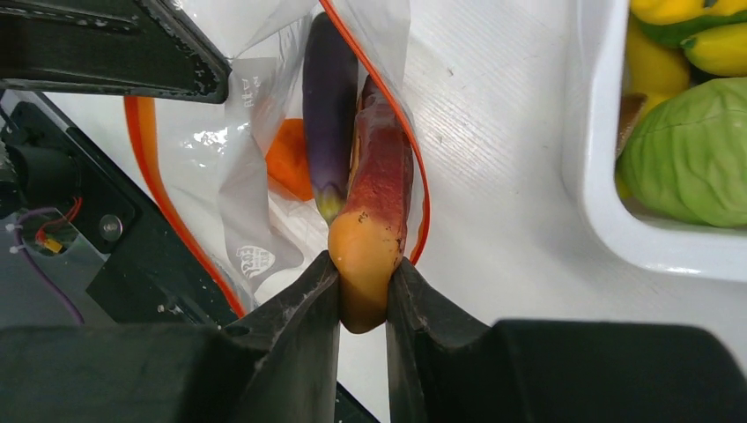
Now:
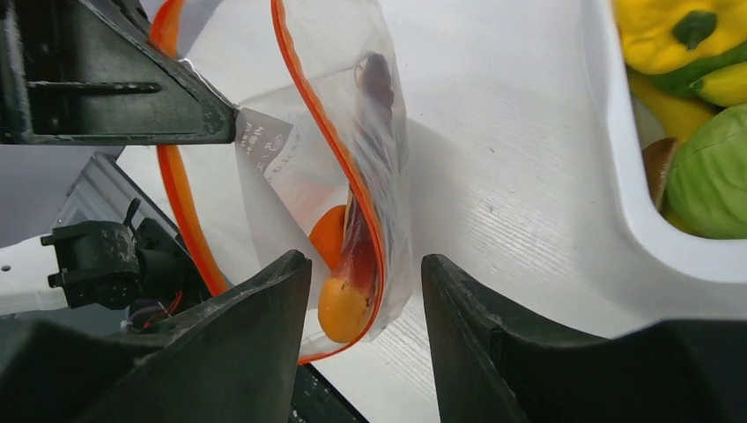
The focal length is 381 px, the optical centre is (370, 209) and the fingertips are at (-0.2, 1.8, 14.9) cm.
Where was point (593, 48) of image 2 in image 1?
out of view
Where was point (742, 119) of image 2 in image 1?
[726, 100]
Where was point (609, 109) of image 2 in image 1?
[597, 68]
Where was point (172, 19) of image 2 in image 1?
out of view
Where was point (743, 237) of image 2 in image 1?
[681, 219]
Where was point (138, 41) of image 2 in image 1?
out of view
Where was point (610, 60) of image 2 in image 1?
[612, 4]
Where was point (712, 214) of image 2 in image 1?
[662, 194]
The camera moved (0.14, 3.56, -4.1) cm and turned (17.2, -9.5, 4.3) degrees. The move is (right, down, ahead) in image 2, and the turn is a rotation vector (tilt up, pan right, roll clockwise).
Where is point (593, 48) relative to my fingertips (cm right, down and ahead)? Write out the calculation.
Match in image 1: out of view, so can't triangulate
Depth by eye ≈ 25.9 cm
Right of the camera ≈ 15.3 cm
Down from the camera ≈ -11.1 cm
Offset = (right, down, depth) - fingertips = (15.3, -11.1, 25.9) - (-0.2, 1.8, 14.9) = (15.5, -12.9, 11.0) cm
Between the fingers? no
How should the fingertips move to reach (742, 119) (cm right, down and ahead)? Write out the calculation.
Match in image 1: (726, 100)
Lens distortion: small
Without the rotation = (726, 100) rotated by (-17.2, 9.5, -4.3) degrees = (834, 176)
Disparity in x = 834 - 742 = 92 px
Pixels from centre = 834 - 370 = 464 px
Depth = (focal length · move right - pixels from centre · move ahead) / disparity = (381 · 0.14 - 464 · (-4.1)) / 92 = (53.34 - (-1902.4)) / 92 = 1955.74 / 92 = 21.3 cm
Right of the camera ≈ 21.0 cm
Down from the camera ≈ -5.1 cm
Offset = (right, down, depth) - fingertips = (21.0, -5.1, 21.3) - (-0.2, 1.8, 14.9) = (21.2, -6.9, 6.4) cm
Between the fingers? no
